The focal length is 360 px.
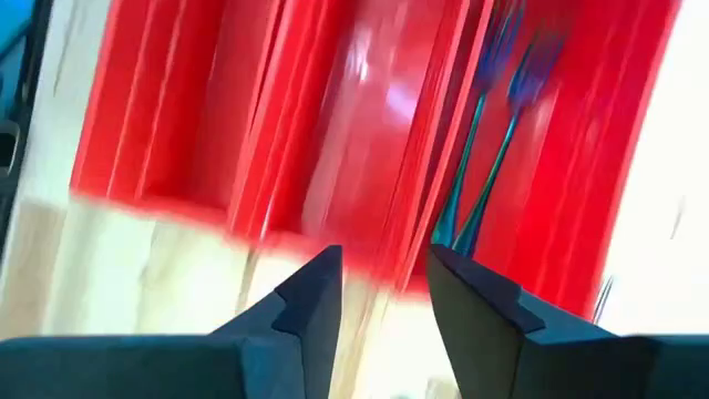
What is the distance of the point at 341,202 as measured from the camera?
0.963 ft

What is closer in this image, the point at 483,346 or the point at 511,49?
the point at 483,346

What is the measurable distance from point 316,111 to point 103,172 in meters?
0.152

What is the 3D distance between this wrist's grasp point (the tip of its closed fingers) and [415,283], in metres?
0.147

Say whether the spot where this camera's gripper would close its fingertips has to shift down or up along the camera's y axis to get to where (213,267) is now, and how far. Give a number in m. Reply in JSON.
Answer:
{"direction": "down", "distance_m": 0.039}

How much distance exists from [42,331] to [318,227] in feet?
0.916

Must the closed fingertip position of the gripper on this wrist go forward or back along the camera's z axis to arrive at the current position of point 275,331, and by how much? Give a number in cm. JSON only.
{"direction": "back", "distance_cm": 5.1}

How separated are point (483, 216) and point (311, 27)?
7.36 inches

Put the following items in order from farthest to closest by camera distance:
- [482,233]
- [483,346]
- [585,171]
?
[482,233]
[585,171]
[483,346]

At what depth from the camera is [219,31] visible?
11.60 inches

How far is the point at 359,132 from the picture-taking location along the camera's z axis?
289 mm

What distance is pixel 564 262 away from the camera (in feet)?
0.762

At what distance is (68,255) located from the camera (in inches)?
12.71

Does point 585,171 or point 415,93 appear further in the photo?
point 415,93

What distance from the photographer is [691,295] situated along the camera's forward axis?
0.901ft

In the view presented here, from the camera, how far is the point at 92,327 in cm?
32.4

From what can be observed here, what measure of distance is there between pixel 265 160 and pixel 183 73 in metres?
0.103

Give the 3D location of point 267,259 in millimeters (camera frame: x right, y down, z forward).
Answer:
(-74, 50, 305)

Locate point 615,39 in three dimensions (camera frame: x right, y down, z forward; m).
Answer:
(0.165, -0.103, 0.227)

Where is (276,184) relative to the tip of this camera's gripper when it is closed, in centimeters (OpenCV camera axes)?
(-6.7, -3.0, 14.9)

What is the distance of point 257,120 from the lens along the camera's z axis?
0.731ft

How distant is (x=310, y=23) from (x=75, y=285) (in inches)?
12.17

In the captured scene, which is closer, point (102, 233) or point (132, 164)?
point (132, 164)

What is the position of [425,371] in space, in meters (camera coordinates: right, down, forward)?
(0.058, 0.141, 0.297)

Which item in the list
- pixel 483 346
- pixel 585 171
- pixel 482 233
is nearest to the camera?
pixel 483 346

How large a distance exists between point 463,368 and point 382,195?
212 mm

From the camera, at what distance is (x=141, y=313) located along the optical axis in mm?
319
